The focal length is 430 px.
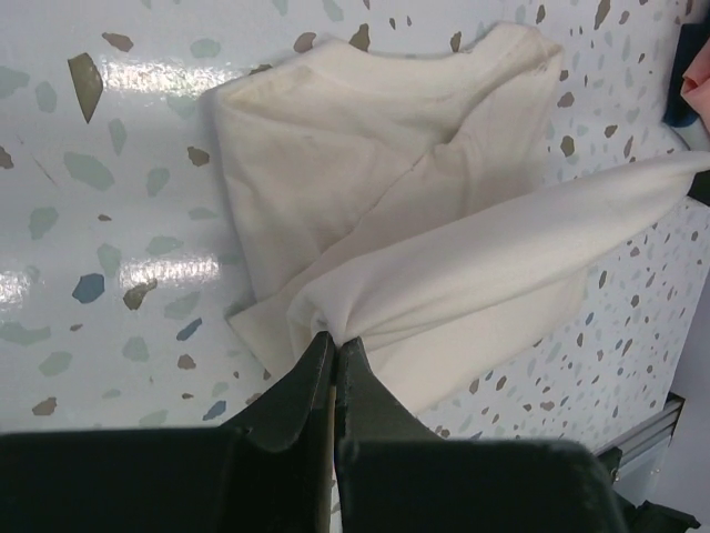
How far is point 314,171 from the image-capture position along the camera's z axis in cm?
24.8

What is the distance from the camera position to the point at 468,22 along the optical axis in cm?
27.4

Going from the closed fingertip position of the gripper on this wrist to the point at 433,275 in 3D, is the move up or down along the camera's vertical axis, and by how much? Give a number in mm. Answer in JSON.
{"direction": "up", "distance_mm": 22}

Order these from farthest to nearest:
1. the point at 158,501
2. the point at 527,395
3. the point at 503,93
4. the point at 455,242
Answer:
the point at 527,395, the point at 503,93, the point at 455,242, the point at 158,501

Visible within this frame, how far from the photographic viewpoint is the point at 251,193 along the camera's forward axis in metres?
0.232

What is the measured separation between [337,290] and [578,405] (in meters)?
0.498

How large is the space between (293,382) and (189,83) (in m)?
0.166

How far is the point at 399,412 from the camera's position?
3.23 inches

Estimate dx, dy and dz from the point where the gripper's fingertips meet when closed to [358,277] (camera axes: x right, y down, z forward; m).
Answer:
(0.007, -0.022, 0.000)

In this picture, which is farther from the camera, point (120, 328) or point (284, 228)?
point (284, 228)

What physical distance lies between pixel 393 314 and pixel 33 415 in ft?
0.620

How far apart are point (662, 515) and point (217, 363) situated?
54.4 centimetres

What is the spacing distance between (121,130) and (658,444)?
2.899 ft

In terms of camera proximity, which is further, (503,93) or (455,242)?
(503,93)

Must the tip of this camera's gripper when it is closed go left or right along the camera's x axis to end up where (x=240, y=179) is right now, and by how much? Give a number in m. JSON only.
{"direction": "left", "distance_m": 0.056}

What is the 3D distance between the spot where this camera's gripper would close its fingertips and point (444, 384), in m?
0.204

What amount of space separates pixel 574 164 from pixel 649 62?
12.5 cm

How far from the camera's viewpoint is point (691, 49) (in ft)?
1.342

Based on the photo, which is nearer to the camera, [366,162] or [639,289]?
[366,162]

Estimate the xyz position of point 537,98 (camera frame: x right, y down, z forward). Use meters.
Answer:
(0.128, -0.125, 0.313)

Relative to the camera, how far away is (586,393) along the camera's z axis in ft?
1.734

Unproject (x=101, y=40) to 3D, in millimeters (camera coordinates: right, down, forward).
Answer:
(-109, -96, 179)

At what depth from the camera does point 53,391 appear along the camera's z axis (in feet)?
0.687

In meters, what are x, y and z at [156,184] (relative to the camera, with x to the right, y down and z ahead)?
(-0.099, -0.041, 0.207)

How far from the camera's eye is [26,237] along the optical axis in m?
0.185

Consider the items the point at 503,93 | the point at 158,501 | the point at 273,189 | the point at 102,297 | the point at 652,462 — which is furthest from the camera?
the point at 652,462

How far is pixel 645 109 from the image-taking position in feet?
1.344
